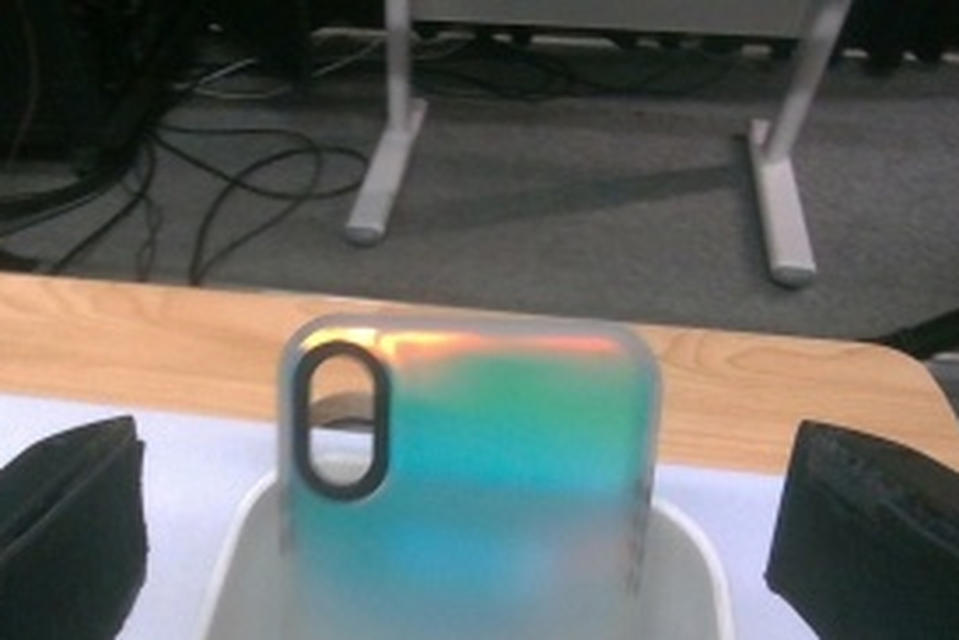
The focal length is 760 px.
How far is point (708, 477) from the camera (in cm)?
27.8
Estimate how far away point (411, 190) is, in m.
1.53
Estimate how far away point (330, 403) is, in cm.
15.3
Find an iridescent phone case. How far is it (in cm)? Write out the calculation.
Pixel: (460, 540)
Endpoints: (288, 578), (635, 578)
Apparent size = 635 − 288 = 347 px
True size ≈ 6.9 cm
Distance = focal length × true size ÷ apparent size = 760 × 6.9 ÷ 347 = 15.1 cm
